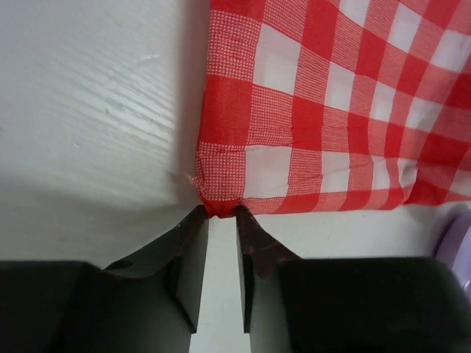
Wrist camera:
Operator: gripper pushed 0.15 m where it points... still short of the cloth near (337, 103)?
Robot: Nope.
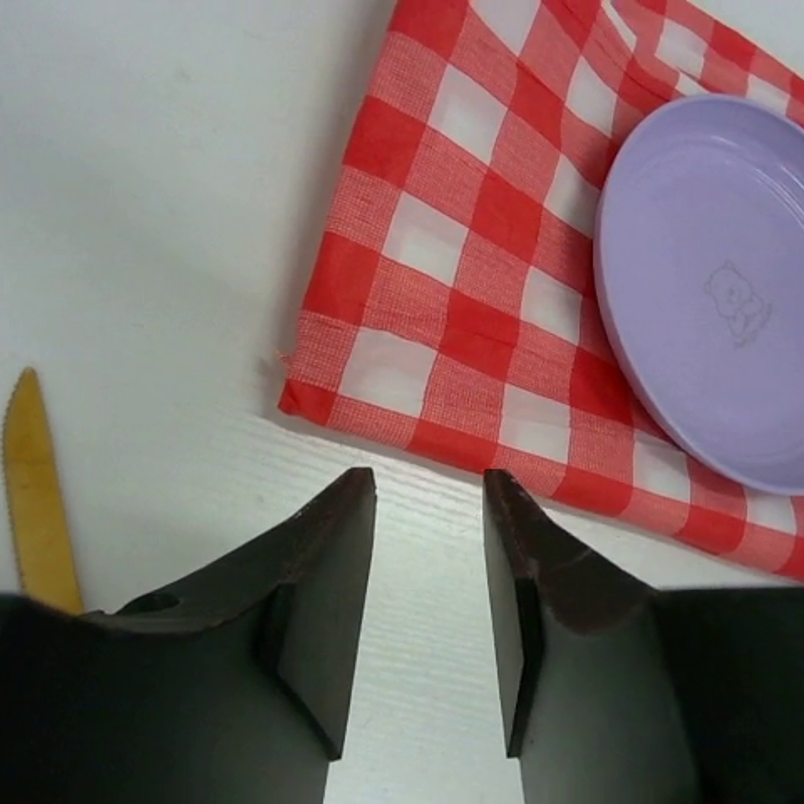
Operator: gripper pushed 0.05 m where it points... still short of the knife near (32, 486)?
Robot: Nope.
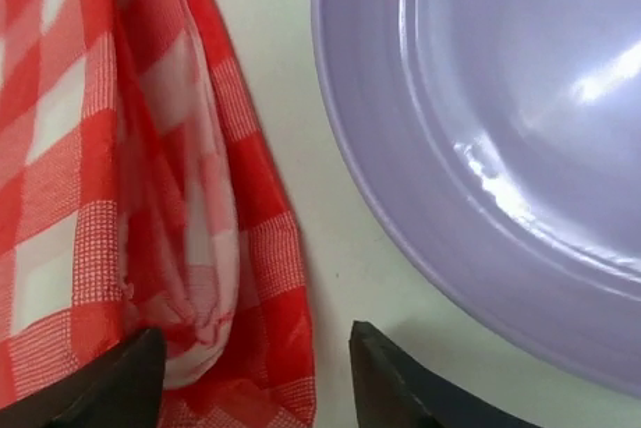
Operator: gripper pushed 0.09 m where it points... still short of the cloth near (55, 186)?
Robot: Nope.
